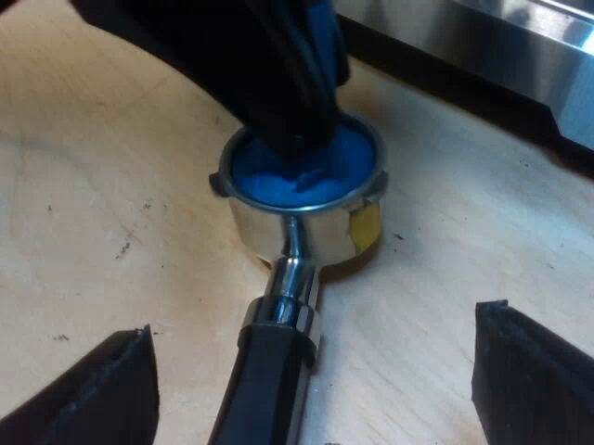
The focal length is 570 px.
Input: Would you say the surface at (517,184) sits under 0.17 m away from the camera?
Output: No.
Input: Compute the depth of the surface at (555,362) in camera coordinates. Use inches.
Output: About 3.2 in.
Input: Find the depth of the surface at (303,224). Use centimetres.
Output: About 19.0 cm.
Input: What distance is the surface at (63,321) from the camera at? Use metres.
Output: About 0.209 m.
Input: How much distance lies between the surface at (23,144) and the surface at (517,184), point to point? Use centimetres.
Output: About 22.2 cm.
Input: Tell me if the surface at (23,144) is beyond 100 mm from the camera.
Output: Yes.
